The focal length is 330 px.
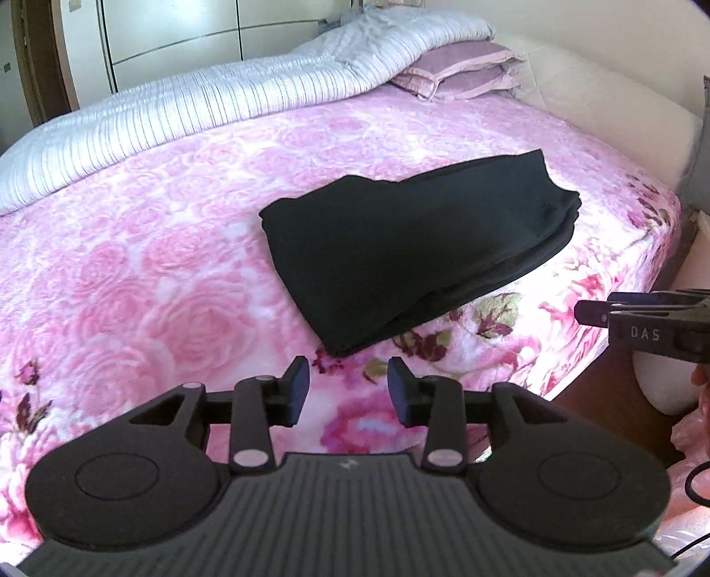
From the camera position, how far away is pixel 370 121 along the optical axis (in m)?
0.752

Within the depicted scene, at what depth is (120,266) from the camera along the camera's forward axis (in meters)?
0.388

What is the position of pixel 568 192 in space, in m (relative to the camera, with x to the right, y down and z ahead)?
(0.341, -0.140, 0.419)

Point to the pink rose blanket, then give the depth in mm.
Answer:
(134, 285), 357 mm

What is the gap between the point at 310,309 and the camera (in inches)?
12.44

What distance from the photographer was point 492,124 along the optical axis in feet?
2.581

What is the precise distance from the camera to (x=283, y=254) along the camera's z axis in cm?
36.8

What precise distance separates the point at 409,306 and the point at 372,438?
12.8cm

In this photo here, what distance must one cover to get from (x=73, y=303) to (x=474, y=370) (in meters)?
0.493

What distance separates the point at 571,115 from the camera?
2.738 feet

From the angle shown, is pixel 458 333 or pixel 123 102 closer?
pixel 458 333

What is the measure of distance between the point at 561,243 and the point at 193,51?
2.280 m

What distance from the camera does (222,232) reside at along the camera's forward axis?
43.2 centimetres

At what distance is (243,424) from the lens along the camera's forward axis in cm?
7.2

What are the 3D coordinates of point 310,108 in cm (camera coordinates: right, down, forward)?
(-10.6, -48.2, 82.6)

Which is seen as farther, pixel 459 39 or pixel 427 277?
pixel 459 39

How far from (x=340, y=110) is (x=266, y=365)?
0.755 meters

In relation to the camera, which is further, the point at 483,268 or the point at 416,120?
the point at 416,120
